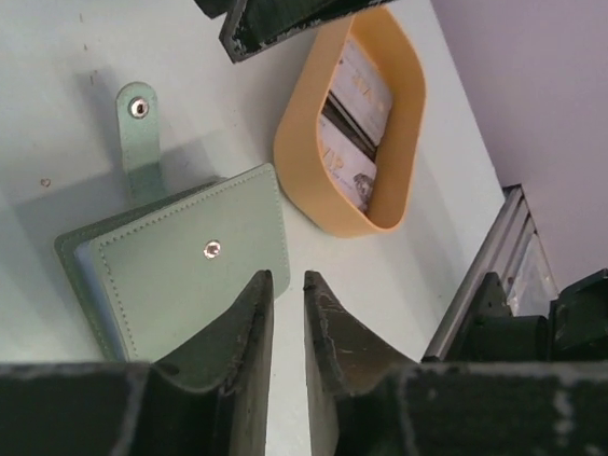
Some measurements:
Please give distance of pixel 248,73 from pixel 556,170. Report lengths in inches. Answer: 20
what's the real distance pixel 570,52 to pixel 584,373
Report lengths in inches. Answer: 26
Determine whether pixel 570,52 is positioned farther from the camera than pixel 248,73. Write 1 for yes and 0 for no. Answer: 1
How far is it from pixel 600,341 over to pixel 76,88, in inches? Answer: 15
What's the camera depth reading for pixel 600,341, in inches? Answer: 14
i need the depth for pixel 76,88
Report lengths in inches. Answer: 8
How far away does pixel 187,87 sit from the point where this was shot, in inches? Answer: 10
